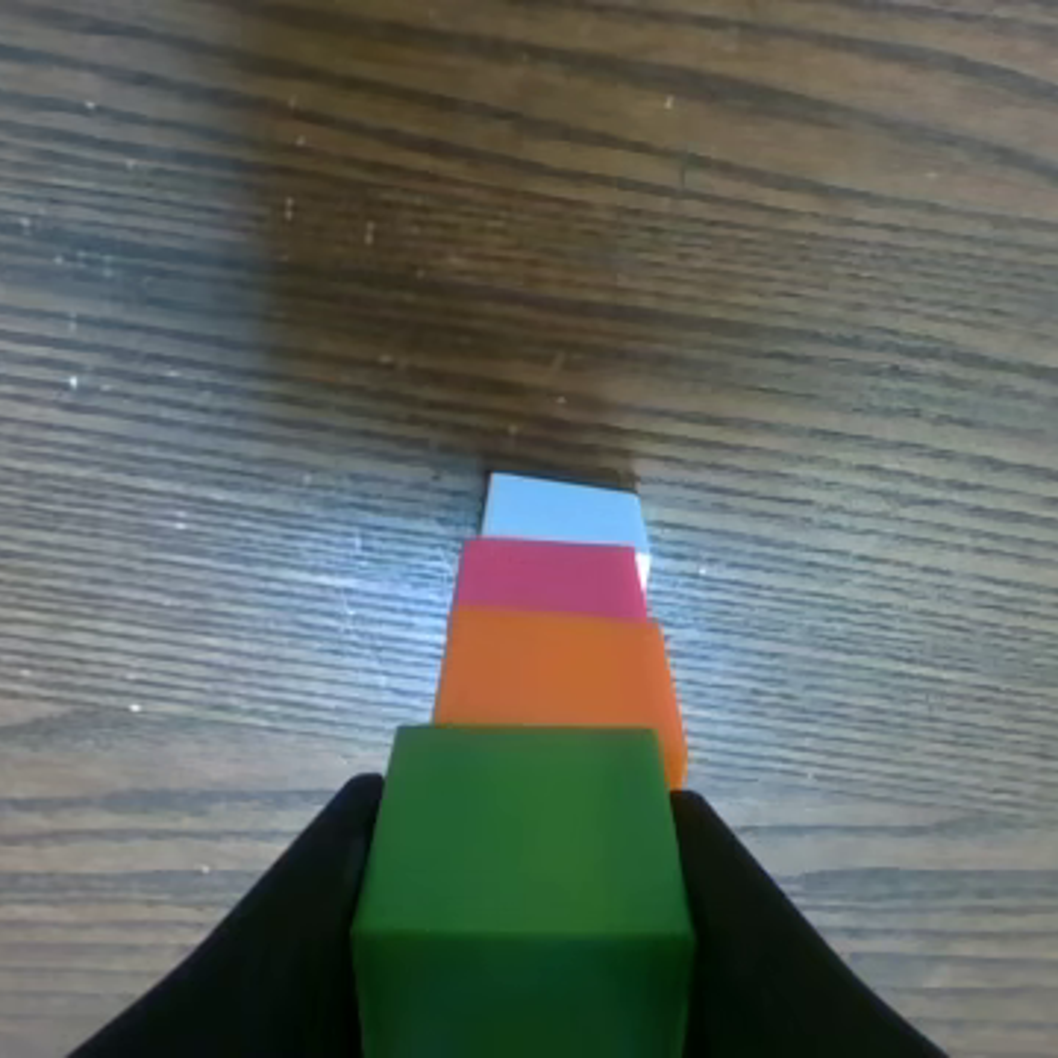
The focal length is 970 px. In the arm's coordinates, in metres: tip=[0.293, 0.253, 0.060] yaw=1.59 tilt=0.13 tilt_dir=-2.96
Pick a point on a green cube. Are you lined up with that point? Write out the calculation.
Green cube: pixel (524, 877)
Going straight down, the gripper lands at: (522, 834)
Error right in the picture ≈ 0.000 m
Error up in the picture ≈ 0.011 m, after correcting for the viewing angle (in raw pixels, the point is below the landing spot)
Picture right, in the arm's axes = (cos(yaw), sin(yaw)) = (cos(1.59), sin(1.59)) = (-0.019, 1.000)
Picture up, in the arm's axes = (-sin(yaw), cos(yaw)) = (-1.000, -0.019)
Move = error right × picture right + error up × picture up = 0.000 × (-0.019, 1.000) + 0.011 × (-1.000, -0.019) = (-0.011, 0.000) m
New position = tip + move = (0.293, 0.253) + (-0.011, 0.000) = (0.282, 0.253) m
Distance to move = √((-0.011)² + 0.000²) = 0.011 m
Lined up (within 0.02 m)? 0.011 < 0.02, so yes
